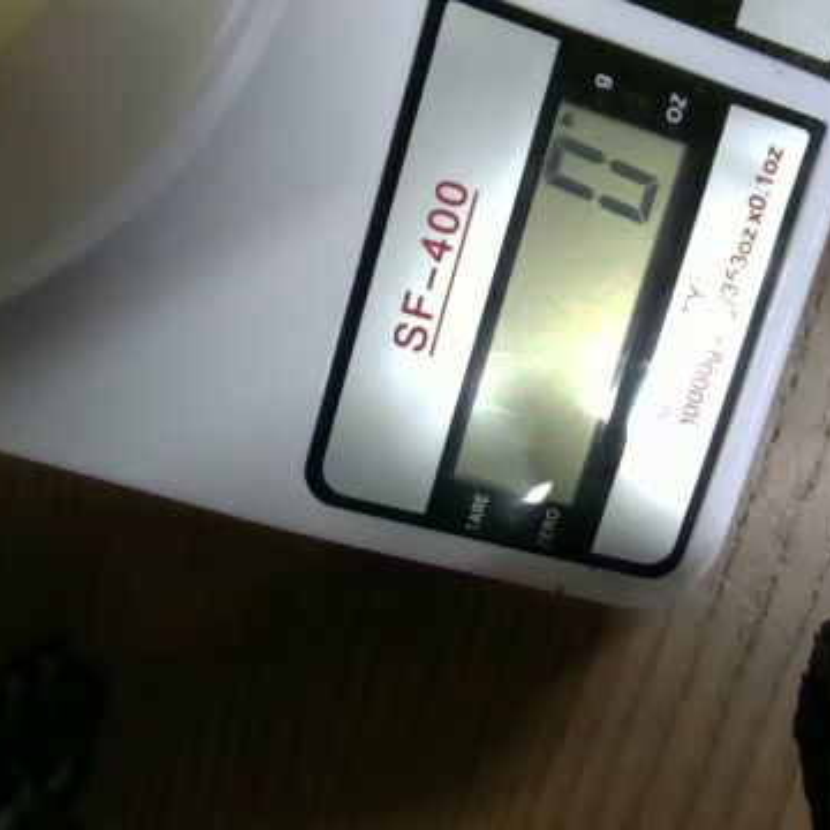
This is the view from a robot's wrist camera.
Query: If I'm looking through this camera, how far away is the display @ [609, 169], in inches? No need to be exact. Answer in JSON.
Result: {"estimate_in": 4}
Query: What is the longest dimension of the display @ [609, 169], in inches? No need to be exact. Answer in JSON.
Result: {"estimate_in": 2}
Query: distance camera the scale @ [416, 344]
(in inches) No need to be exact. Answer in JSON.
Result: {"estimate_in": 4}
